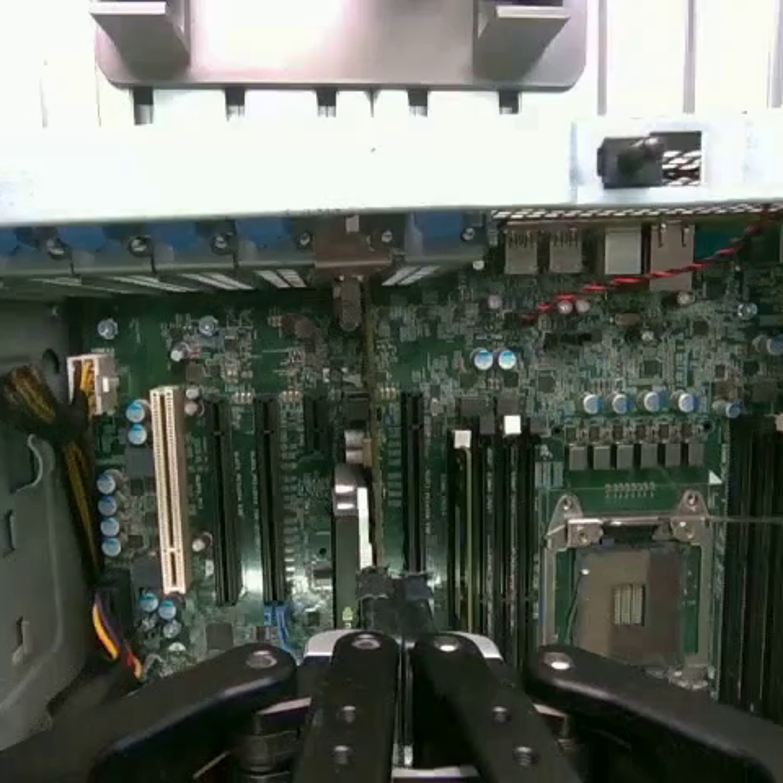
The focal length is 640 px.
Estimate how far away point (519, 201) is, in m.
0.119
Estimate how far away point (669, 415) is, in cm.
27.7
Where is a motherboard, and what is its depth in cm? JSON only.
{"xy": [495, 428], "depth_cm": 26.0}
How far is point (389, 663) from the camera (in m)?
0.101
